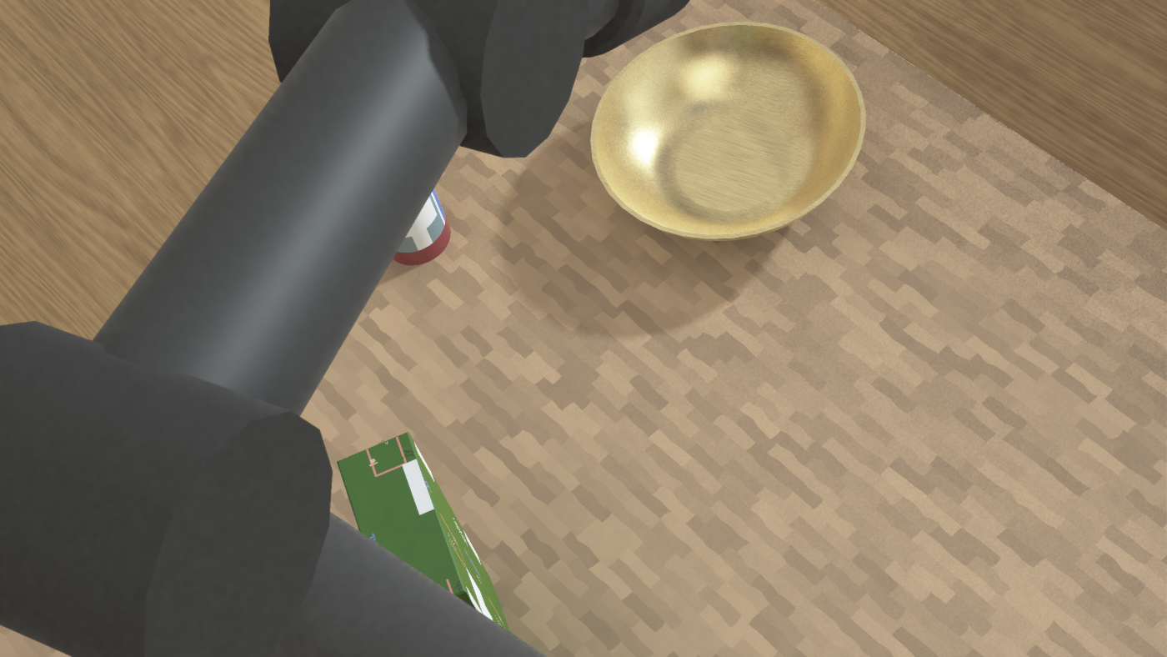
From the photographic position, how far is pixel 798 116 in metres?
1.093

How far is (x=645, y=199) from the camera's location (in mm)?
1069

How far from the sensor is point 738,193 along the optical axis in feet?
3.525

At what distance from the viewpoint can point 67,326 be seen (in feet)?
6.694

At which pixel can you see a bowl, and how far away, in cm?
(728, 131), 110.3 cm

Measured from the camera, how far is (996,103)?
77.41 inches

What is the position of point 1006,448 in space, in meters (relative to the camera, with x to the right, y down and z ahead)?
(0.242, 0.069, 0.950)

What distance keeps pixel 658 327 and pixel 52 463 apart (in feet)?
2.304

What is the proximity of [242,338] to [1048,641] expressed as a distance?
0.615 m

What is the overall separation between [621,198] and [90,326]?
3.858 ft

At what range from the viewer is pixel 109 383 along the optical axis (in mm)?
367

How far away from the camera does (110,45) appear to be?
2290mm

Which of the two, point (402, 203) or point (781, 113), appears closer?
point (402, 203)

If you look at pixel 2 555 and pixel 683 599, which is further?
pixel 683 599

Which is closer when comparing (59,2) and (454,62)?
(454,62)

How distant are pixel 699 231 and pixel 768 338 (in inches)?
3.33

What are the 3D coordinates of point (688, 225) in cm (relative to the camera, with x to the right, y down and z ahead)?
(6.7, -6.6, 105.7)

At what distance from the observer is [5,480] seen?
13.97 inches
